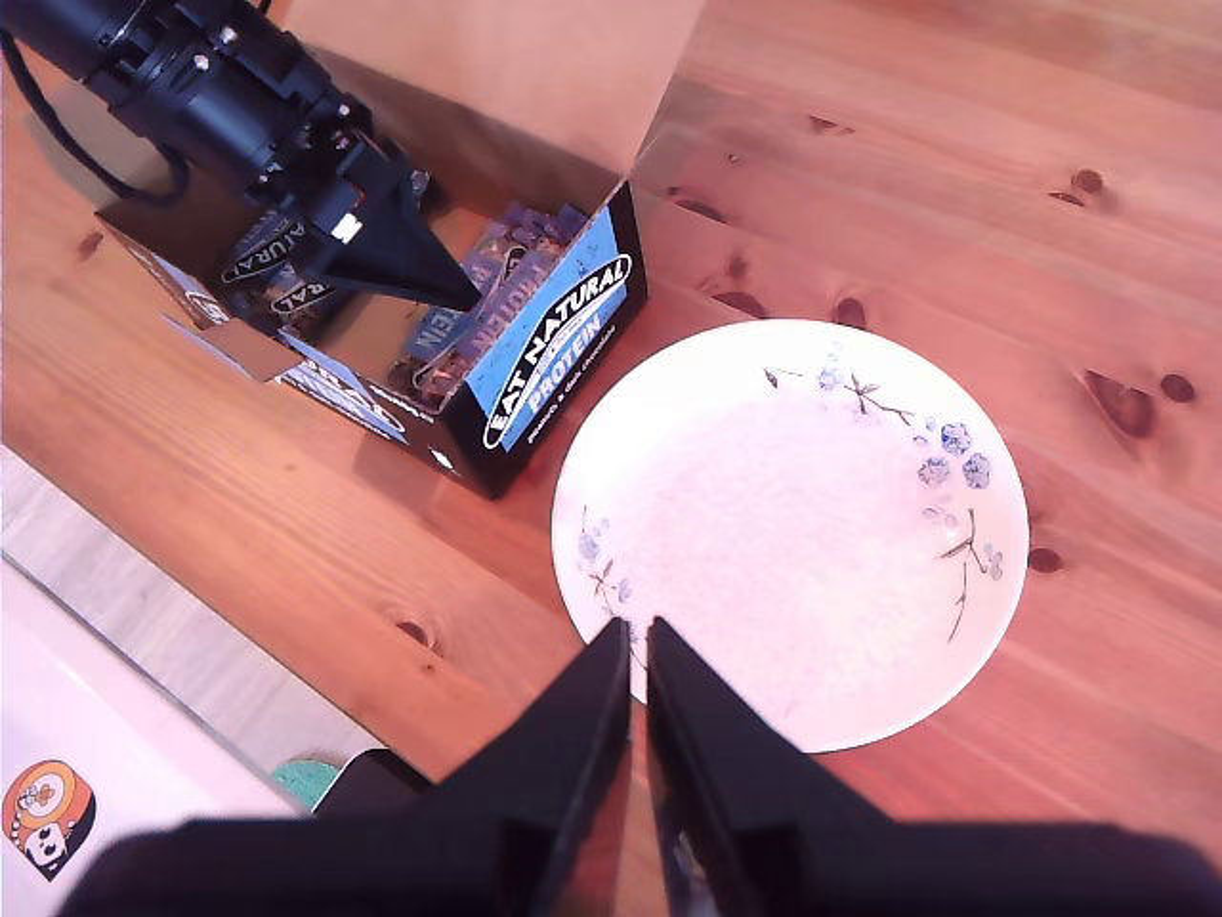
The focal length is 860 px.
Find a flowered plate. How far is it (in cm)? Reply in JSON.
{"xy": [791, 488], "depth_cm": 39.3}
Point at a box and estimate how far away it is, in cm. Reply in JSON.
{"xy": [485, 161], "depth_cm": 46.2}
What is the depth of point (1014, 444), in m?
0.397
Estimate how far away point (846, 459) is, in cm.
39.5
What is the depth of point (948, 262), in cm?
44.8
